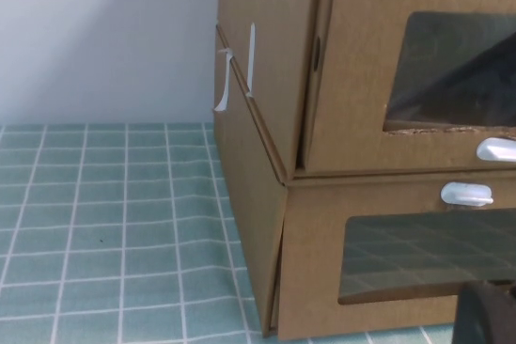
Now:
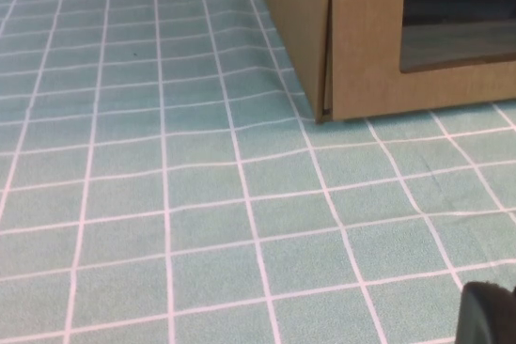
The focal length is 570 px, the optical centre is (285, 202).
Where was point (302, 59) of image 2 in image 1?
[254, 271]
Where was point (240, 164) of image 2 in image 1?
out of view
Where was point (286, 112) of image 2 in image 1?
[236, 322]
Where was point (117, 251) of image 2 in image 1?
out of view
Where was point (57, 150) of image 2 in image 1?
out of view
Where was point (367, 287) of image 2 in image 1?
out of view
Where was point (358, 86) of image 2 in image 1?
[301, 314]
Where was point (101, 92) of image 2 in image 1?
[64, 287]
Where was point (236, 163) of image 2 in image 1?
out of view
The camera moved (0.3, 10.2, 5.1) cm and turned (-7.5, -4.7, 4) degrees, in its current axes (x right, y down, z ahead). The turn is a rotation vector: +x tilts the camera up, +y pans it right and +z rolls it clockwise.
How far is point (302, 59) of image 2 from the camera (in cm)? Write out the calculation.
In image 1: (254, 271)
Lens distortion: small
With the camera's turn undone = (254, 271) rotated by (7.5, 4.7, -4) degrees = (303, 196)
Disparity in y = 196 - 59 = 137 px
Pixels from centre = 196 - 202 = -6 px
Depth = (focal length * move down - pixels from centre * move ahead) / disparity = (570 * 10.2 - (-6) * 5.1) / 137 = (5814 - (-30.6)) / 137 = 5844.6 / 137 = 42.7 cm
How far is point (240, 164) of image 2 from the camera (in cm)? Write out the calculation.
In image 1: out of view, so can't triangulate
Depth ≈ 36.8 cm
